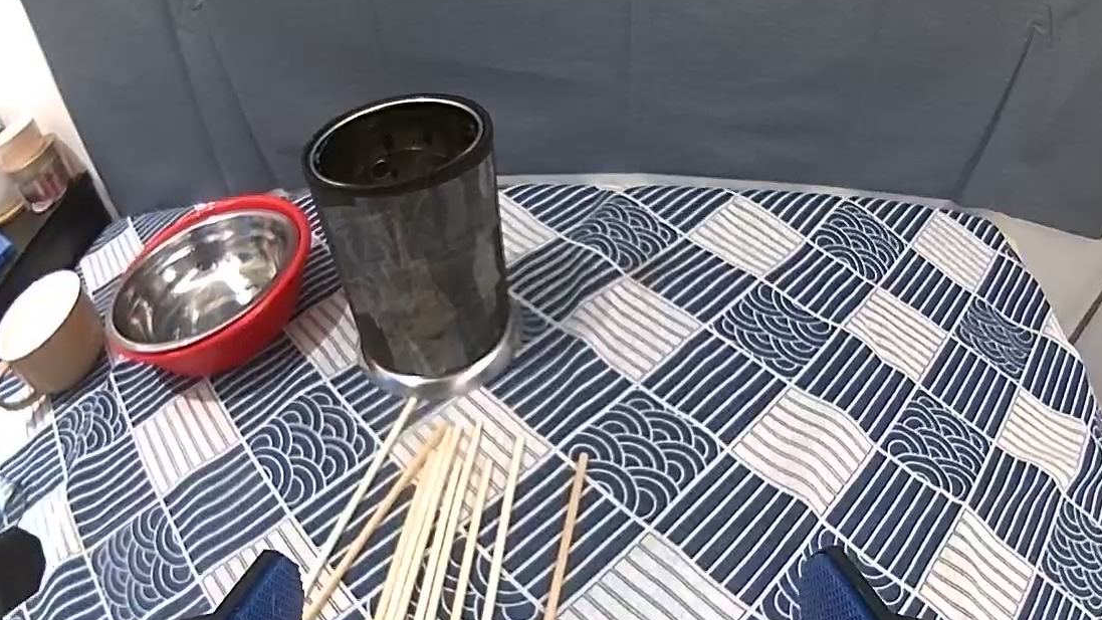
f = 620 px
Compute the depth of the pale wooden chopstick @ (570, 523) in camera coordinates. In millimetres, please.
Around 342 millimetres.
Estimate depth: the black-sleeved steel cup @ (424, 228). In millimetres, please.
Around 307 millimetres.
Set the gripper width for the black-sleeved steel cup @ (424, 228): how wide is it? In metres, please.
Around 0.096 metres.
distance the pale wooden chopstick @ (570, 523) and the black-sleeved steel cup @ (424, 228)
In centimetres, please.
Around 17.9 centimetres.
